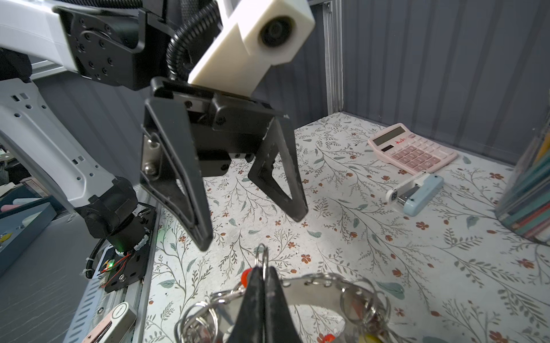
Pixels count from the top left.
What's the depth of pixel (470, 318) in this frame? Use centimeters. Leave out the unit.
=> 22.1
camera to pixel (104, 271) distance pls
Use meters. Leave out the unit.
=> 0.393
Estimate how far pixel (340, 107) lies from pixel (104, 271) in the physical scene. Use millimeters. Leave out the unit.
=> 901
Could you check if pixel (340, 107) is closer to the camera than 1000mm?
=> Yes
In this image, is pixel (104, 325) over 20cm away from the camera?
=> Yes
